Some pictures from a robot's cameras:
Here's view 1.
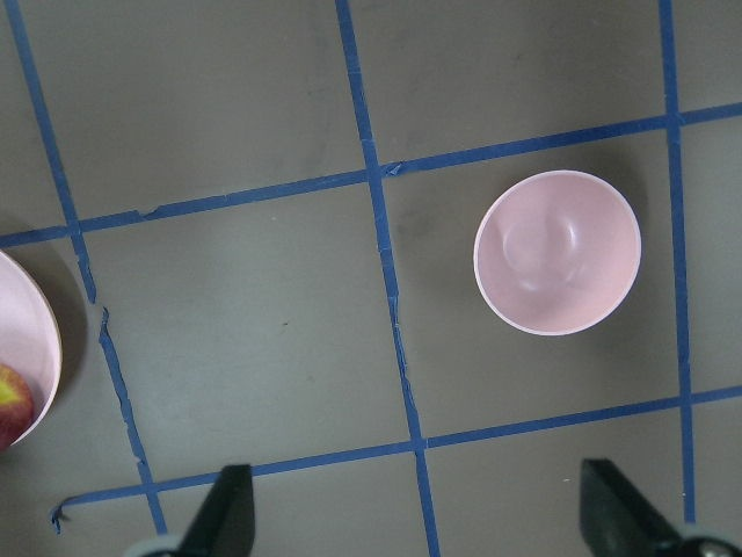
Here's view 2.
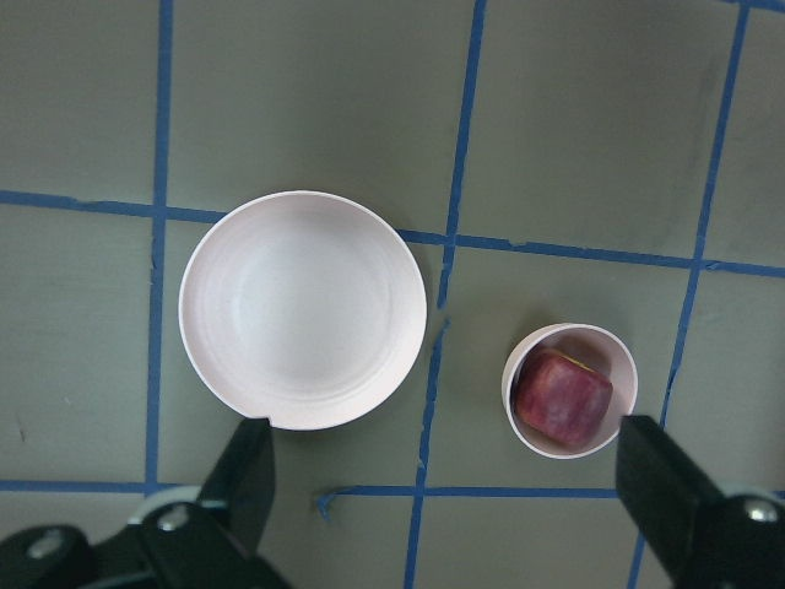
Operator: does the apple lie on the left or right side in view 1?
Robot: Left
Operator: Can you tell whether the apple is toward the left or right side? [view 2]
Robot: Right
